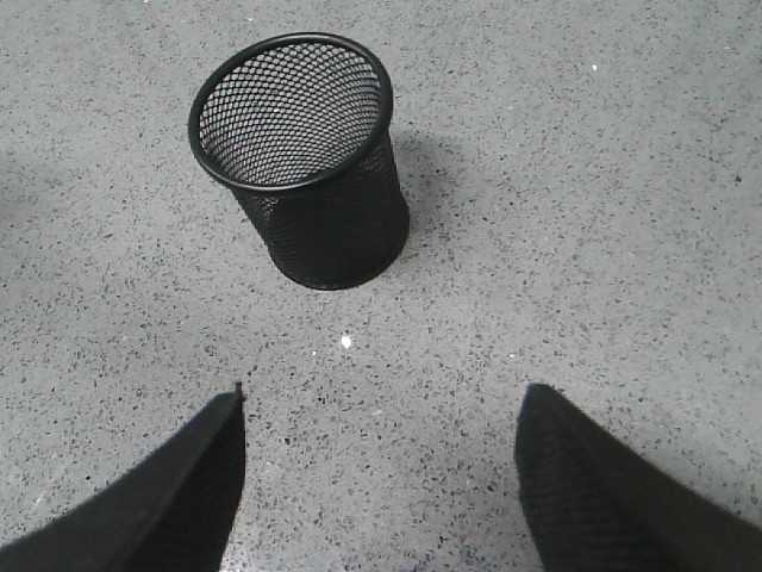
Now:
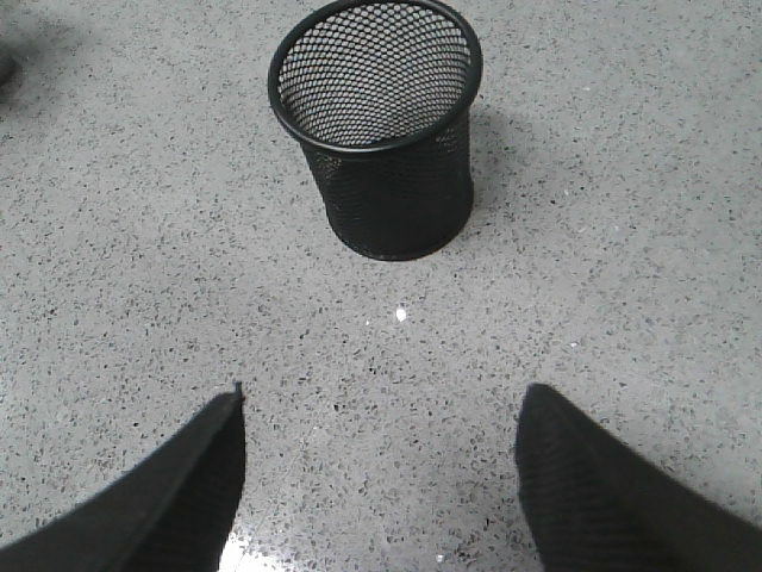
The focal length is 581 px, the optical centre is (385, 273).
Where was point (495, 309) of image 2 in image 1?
[437, 327]
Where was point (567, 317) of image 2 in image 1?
[505, 329]
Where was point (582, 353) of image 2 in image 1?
[521, 363]
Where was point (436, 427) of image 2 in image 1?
[386, 450]
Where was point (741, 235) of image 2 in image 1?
[663, 235]
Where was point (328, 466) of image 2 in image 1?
[282, 500]
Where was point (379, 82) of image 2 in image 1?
[301, 122]
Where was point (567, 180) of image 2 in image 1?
[496, 197]
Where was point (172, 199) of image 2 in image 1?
[114, 248]
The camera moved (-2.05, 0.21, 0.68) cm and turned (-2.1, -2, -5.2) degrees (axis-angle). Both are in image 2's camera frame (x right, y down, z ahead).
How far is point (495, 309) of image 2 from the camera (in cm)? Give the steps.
Same point in image 1: (437, 327)
Lens distortion: small
Corrected for the turn = (437, 327) rotated by (2.1, 2, 5.2) degrees = (453, 311)
Shift in x = 453 - 495 = -42 px
Pixels from centre = 453 - 385 = 68 px
Depth = (focal length * move right - pixels from centre * move ahead) / shift = (581 * (-2.05) - 68 * 0.68) / (-42) = (-1191.05 - 46.24) / (-42) = -1237.29 / (-42) = 29.5 cm
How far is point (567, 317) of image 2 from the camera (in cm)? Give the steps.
Same point in image 1: (505, 329)
Lens distortion: small
Corrected for the turn = (505, 329) rotated by (2.1, 2, 5.2) degrees = (521, 320)
Shift in x = 521 - 567 = -46 px
Pixels from centre = 521 - 385 = 136 px
Depth = (focal length * move right - pixels from centre * move ahead) / shift = (581 * (-2.05) - 136 * 0.68) / (-46) = (-1191.05 - 92.48) / (-46) = -1283.53 / (-46) = 27.9 cm
